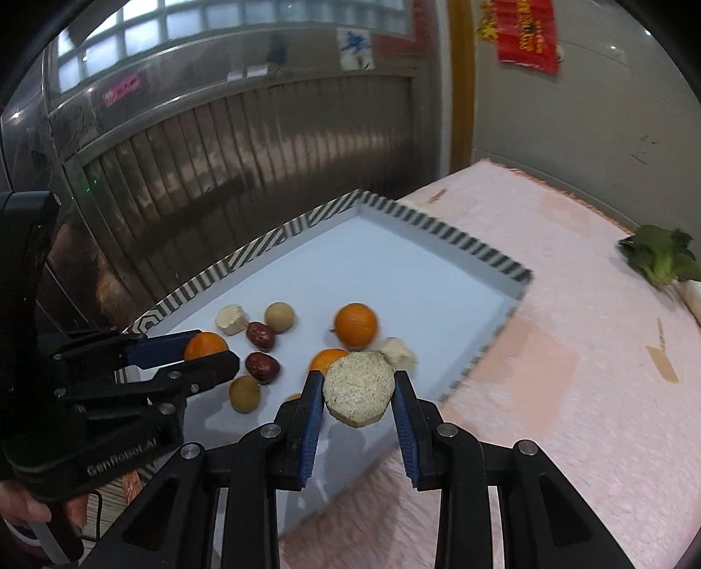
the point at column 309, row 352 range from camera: 0.206 metres
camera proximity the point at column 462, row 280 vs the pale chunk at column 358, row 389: The pale chunk at column 358, row 389
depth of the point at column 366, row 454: 0.151 metres
